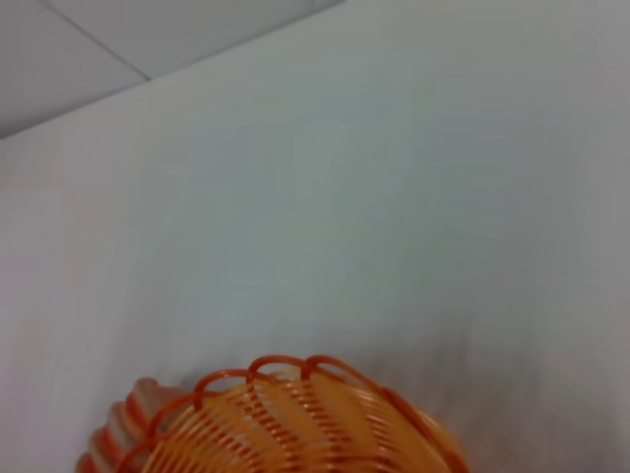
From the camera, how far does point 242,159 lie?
398 millimetres

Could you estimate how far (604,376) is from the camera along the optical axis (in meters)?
0.213

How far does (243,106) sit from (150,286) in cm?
14.0

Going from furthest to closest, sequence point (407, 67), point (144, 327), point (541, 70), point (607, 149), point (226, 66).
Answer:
point (226, 66)
point (144, 327)
point (407, 67)
point (541, 70)
point (607, 149)

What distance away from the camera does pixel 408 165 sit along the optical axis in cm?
30.8

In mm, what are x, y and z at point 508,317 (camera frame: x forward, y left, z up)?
(244, -76, -32)

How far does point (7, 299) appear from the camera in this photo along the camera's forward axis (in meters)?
0.526

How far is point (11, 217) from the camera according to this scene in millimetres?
592

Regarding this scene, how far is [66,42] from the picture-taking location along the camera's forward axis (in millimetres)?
500

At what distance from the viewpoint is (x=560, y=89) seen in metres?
0.270

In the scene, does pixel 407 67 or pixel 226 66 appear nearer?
pixel 407 67

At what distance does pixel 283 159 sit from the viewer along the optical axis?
37.2 centimetres

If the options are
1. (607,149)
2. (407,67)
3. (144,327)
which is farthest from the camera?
(144,327)

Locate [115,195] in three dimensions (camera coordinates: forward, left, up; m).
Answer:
(0.483, 0.166, 0.034)

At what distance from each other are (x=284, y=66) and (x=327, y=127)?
0.256 feet

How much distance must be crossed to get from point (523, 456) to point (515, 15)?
0.690ft

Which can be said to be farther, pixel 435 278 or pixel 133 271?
pixel 133 271

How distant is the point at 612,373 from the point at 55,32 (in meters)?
0.472

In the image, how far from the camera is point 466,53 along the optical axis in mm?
313

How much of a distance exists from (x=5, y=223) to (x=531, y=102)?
1.709 feet

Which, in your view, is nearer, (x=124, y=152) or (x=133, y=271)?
(x=133, y=271)

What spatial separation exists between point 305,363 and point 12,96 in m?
0.512

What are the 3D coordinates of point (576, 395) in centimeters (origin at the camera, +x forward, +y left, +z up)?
(21.7, -9.2, -5.7)
